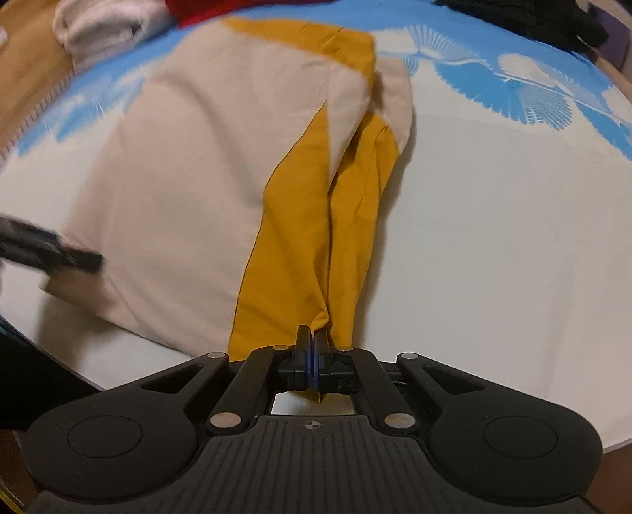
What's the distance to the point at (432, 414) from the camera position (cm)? 6.2 cm.
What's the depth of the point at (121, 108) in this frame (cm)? 43.2 cm.
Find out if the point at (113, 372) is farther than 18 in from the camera No.
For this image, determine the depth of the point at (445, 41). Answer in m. 0.414 m.
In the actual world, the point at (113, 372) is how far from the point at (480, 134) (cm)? 46.0 cm.
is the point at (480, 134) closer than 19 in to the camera Yes.
